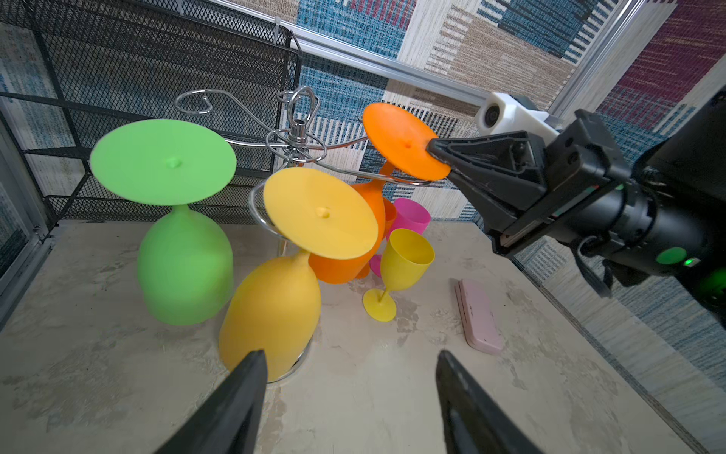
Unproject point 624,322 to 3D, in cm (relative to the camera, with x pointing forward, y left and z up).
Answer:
(63.3, -68.3, -23.7)

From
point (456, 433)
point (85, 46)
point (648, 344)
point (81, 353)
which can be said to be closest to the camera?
point (456, 433)

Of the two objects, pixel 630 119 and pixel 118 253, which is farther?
pixel 630 119

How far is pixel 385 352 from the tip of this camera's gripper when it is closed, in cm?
41.3

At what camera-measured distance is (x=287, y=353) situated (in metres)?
0.22

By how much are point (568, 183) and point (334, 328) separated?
0.41m

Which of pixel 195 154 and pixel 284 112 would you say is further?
pixel 284 112

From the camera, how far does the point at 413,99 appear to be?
597 millimetres

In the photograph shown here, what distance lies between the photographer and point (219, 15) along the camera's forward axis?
1.216ft

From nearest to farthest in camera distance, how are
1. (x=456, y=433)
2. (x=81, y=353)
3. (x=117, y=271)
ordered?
(x=456, y=433)
(x=81, y=353)
(x=117, y=271)

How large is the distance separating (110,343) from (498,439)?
0.49 metres

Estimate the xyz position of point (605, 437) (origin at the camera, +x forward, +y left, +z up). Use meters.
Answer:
(0.473, -0.475, -0.378)

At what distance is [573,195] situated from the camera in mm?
155

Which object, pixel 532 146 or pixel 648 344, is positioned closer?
pixel 532 146

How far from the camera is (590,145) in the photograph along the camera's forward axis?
6.07 inches

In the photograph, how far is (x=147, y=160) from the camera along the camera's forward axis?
155 millimetres

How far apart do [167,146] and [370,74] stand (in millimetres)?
465

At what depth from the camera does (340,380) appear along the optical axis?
1.335ft

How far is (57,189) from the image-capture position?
457 millimetres

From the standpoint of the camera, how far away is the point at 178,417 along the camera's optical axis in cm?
31.9

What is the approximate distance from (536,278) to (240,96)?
37.13 inches

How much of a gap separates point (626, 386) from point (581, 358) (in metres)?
0.10

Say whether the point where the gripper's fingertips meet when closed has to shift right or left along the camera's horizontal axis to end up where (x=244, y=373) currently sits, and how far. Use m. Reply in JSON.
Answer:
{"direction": "left", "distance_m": 0.034}

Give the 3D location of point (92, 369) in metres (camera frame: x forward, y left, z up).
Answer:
(0.329, 0.335, -0.182)

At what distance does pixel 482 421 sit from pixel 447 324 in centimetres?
55.1

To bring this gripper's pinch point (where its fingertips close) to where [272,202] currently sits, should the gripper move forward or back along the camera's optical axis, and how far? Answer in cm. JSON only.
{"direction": "forward", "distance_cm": 4.8}

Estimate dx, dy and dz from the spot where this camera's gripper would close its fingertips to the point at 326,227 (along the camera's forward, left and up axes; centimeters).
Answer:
(5.2, 1.4, 4.7)
